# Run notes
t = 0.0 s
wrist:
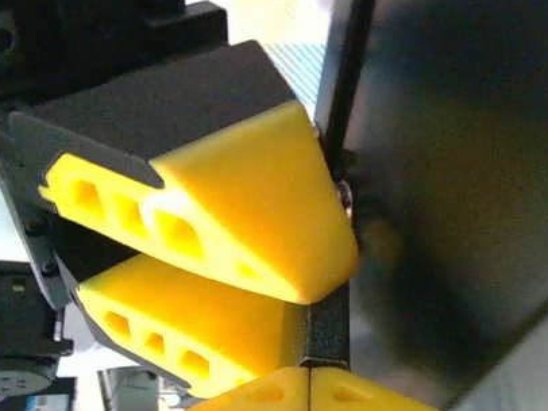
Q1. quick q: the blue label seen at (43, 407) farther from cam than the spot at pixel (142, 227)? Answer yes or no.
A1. Yes

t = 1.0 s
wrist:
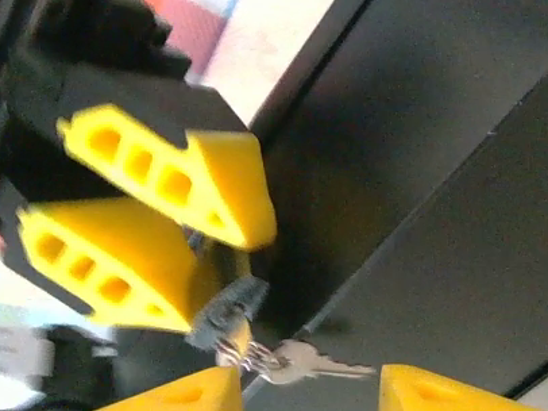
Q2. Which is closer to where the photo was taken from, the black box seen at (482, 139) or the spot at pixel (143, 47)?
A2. Should be the black box seen at (482, 139).

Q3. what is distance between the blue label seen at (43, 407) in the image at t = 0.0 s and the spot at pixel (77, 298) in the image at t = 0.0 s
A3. That's roughly 93.5 centimeters.

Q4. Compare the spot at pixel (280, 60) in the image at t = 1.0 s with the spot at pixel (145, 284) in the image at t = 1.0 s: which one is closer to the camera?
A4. The closer one is the spot at pixel (145, 284) in the image at t = 1.0 s.

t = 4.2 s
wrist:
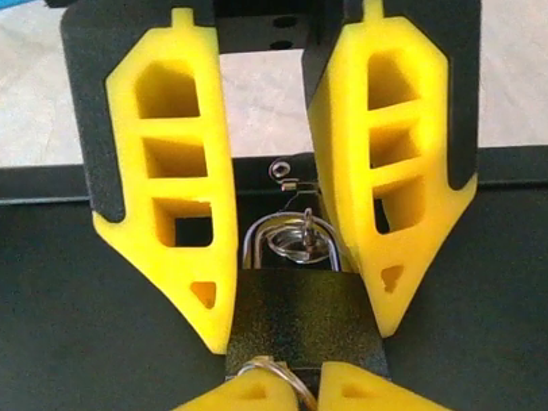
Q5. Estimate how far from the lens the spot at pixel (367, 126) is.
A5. About 9.8 centimeters.

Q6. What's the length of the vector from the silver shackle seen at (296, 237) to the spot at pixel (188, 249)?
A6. Estimated: 4.6 centimeters.

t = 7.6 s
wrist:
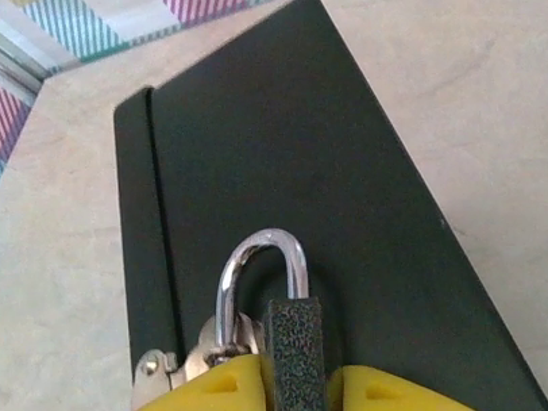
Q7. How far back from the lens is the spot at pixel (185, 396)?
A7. It's 8.0 centimeters away.

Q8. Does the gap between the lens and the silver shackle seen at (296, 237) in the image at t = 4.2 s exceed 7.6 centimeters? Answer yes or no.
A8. Yes

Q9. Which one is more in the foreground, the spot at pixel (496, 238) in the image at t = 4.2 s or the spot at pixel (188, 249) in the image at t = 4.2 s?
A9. The spot at pixel (188, 249) in the image at t = 4.2 s, I think.

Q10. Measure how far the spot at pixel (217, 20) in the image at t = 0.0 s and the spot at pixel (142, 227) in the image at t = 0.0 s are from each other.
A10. That's roughly 6.8 centimeters.

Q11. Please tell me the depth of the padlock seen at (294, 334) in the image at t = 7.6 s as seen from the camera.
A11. Around 7.9 centimeters.

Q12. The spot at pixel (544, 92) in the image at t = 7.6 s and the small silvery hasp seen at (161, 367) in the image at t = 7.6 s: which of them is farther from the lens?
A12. Looks like the spot at pixel (544, 92) in the image at t = 7.6 s.

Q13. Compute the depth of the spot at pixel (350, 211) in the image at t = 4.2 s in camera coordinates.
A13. I'd say 10.5 centimeters.

